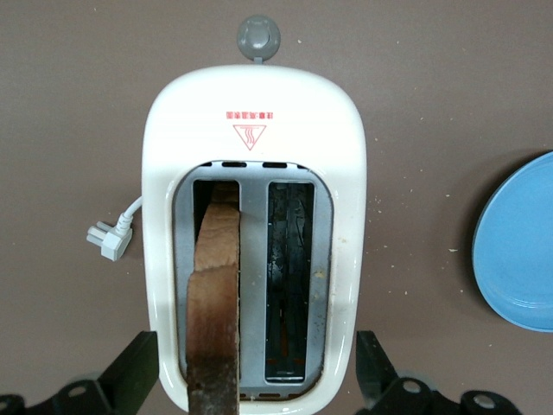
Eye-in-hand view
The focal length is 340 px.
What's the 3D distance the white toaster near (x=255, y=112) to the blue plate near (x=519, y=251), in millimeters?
339 millimeters
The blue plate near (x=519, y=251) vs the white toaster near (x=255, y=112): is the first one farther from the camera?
yep
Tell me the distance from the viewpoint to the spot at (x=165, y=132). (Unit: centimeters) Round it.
17 centimeters
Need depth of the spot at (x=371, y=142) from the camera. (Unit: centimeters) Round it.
33 centimeters
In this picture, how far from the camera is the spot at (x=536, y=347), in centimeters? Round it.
39 centimeters
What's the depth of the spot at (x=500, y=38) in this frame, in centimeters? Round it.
31 centimeters
